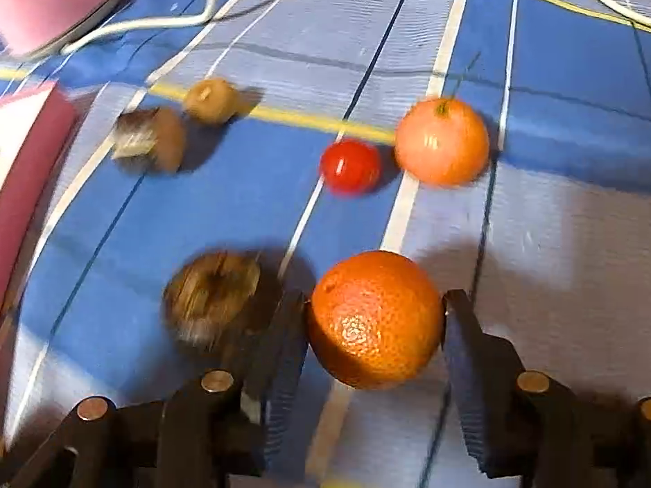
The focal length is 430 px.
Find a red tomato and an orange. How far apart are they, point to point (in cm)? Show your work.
Red tomato: at (349, 163), depth ≈ 17.6 cm
Orange: at (376, 314), depth ≈ 10.1 cm
Difference across the image ≈ 4.2 cm
Depth difference = 17.6 - 10.1 = 7.5 cm
Distance = √(difference across the image² + depth difference²) = √(4.2² + 7.5²) = 8.6 cm
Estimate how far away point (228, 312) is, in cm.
13.6
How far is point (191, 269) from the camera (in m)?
0.144
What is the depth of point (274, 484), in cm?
11.9
